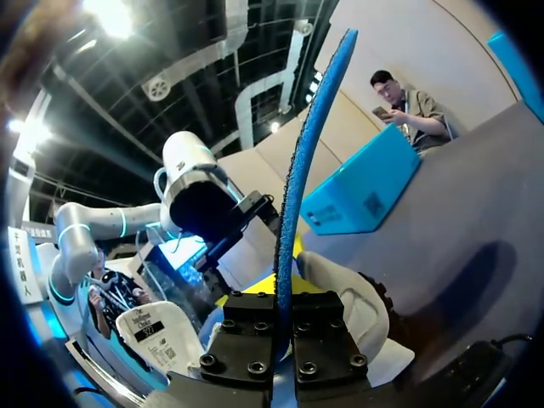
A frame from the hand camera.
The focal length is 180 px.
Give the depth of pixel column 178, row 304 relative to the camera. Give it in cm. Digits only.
185.1

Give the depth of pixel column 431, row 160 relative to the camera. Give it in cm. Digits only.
34.2

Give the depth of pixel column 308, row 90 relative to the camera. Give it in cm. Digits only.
509.5

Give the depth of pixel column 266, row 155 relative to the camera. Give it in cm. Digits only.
237.8

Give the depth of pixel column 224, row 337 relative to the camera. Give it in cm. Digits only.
5.0

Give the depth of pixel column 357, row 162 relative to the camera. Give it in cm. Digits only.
35.0

